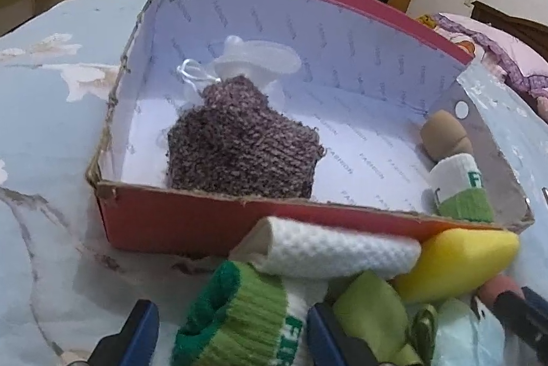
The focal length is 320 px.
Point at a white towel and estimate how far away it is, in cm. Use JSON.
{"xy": [279, 247], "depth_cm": 10.2}
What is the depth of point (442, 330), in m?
0.12
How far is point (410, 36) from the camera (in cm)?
19.5
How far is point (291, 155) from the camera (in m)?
0.13
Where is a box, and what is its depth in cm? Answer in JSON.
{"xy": [375, 70], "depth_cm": 23.2}
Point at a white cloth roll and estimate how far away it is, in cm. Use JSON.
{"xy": [456, 174], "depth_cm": 16.8}
